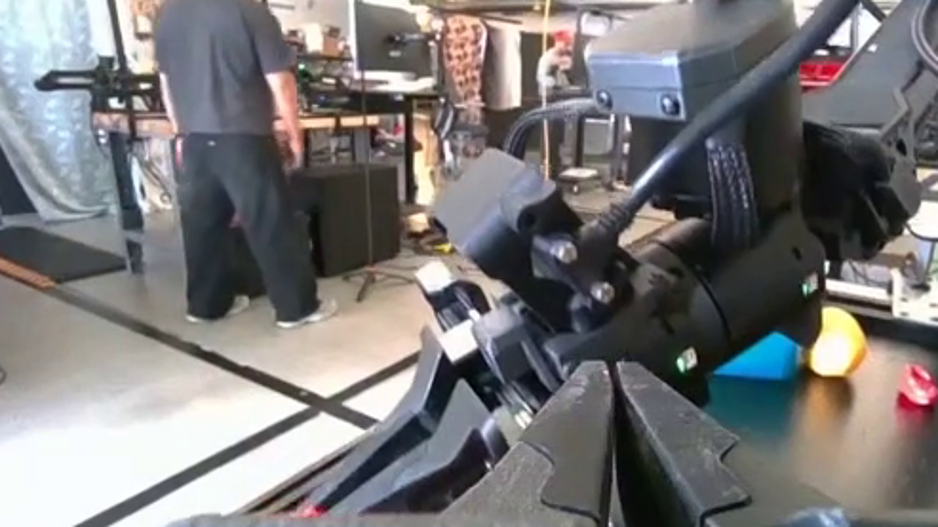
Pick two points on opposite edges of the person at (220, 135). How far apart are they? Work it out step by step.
Real size ≈ 45.3 cm
Endpoints: (175, 141), (299, 125)
Size in the image = √((299 − 175)² + (141 − 125)²) = 125 px
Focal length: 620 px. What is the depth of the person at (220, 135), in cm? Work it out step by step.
Distance from the camera = focal length × real size / size in the image = 620 × 45.3 / 125 = 224.7 cm
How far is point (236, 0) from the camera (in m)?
2.145
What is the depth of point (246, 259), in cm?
289.9
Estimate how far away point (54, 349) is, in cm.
233.3
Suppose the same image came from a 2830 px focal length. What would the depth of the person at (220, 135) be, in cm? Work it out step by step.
Distance from the camera = focal length × real size / size in the image = 2830 × 45.3 / 125 = 1025.6 cm
